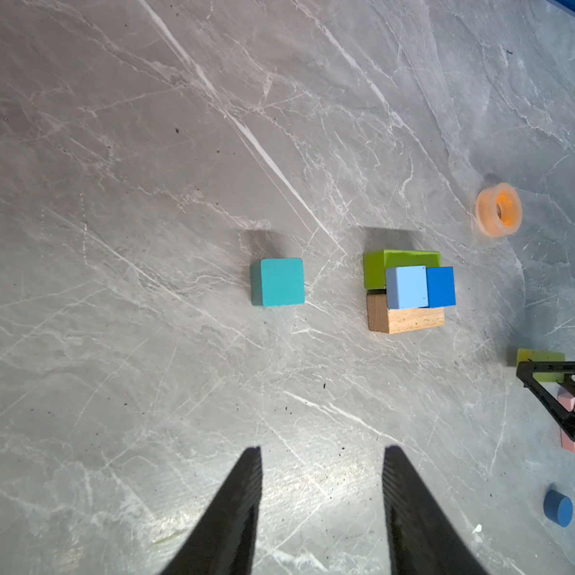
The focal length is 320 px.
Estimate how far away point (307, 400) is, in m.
0.252
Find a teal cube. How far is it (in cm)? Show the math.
Pixel: (279, 288)
Edges: (276, 259), (279, 305)
Size in the image = sqrt((279 - 276)^2 + (305 - 259)^2) = 46 px
Real size ≈ 2.9 cm
Depth = focal length * real size / size in the image = 320 * 2.9 / 46 = 20.2 cm
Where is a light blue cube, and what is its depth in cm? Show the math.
Pixel: (407, 280)
Edges: (386, 288), (427, 286)
Size in the image = sqrt((427 - 386)^2 + (288 - 286)^2) = 41 px
Real size ≈ 3.3 cm
Depth = focal length * real size / size in the image = 320 * 3.3 / 41 = 25.8 cm
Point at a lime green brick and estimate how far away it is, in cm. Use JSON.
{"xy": [524, 354], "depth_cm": 34.0}
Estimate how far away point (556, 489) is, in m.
0.382
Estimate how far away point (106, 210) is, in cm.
20.1
